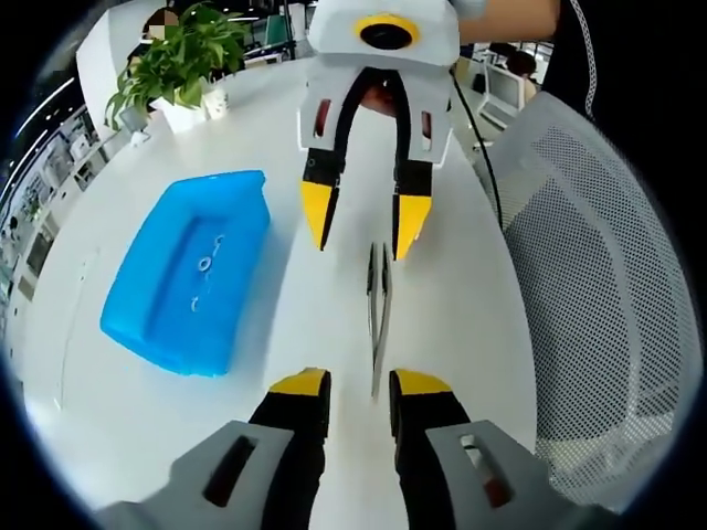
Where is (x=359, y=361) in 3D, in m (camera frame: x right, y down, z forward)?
(0.001, 0.063, 0.146)

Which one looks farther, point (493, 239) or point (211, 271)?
point (493, 239)

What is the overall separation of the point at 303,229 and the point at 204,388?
0.160 metres

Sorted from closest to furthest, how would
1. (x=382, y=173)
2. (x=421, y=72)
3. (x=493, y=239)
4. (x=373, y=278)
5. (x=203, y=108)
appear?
(x=421, y=72), (x=373, y=278), (x=493, y=239), (x=382, y=173), (x=203, y=108)

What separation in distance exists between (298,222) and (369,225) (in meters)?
0.066

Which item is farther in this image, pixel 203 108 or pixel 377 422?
pixel 203 108

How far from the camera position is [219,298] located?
0.426 ft

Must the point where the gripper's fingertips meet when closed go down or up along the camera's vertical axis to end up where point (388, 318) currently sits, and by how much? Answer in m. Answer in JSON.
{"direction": "up", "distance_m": 0.021}

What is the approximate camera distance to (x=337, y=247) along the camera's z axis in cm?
19.6

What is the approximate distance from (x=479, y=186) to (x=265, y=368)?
29.9 centimetres

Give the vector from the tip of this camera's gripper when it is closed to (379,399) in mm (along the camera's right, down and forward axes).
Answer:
(10, 27, 17)

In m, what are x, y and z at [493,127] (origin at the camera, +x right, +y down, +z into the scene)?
(1.092, -1.125, 1.415)

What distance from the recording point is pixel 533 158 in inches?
8.28

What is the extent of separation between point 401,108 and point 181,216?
234 millimetres

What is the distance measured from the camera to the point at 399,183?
5.18 inches

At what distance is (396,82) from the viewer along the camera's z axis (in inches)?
4.30

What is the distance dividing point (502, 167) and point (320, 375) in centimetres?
31.9

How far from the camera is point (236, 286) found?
0.154 meters

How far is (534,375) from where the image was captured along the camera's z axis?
133mm

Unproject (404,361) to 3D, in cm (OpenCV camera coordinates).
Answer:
(3.1, 6.4, 14.6)

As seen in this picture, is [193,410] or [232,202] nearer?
[193,410]

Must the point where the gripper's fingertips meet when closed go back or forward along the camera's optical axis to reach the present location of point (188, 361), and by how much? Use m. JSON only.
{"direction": "back", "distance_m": 0.025}

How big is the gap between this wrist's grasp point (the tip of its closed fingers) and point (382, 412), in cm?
3.9

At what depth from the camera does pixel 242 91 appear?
1.842ft

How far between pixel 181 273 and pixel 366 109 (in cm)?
41.5

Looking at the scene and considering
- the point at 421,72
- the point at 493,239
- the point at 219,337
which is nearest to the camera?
the point at 421,72

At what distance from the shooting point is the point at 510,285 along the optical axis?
178mm
